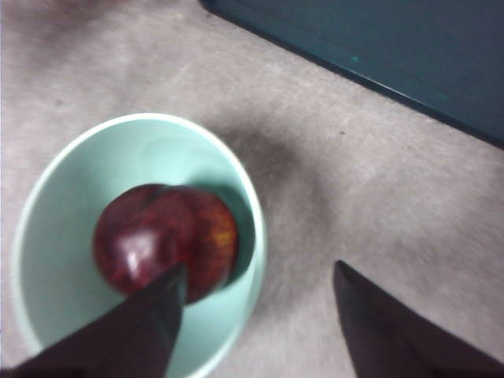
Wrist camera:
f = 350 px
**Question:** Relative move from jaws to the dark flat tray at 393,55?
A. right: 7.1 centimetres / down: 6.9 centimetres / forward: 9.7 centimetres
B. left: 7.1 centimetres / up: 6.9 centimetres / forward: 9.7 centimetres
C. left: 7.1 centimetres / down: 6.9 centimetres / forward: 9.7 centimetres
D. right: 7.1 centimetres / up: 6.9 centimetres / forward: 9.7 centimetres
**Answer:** D

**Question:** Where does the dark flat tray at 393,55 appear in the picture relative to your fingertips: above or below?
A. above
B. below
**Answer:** A

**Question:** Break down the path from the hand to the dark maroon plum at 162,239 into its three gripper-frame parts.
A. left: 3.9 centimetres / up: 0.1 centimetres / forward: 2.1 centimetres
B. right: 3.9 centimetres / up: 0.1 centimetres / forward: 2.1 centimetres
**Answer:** A

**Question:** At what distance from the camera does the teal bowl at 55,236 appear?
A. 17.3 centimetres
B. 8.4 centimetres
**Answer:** A

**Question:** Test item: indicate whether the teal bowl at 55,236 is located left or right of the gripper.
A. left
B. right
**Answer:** A

